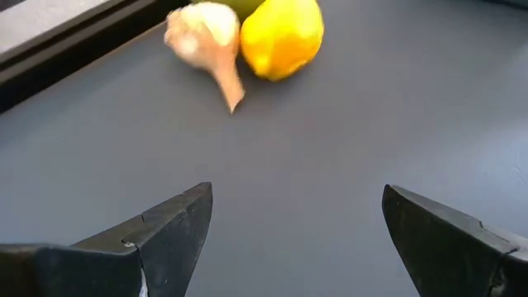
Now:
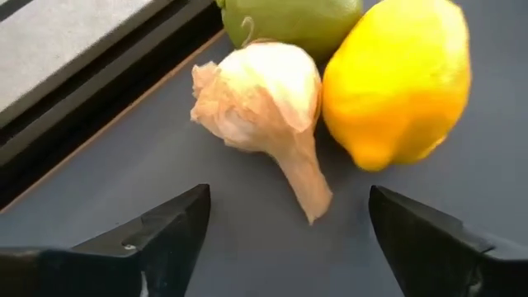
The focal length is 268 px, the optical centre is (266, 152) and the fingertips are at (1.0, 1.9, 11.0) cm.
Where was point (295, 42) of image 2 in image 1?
[227, 4]
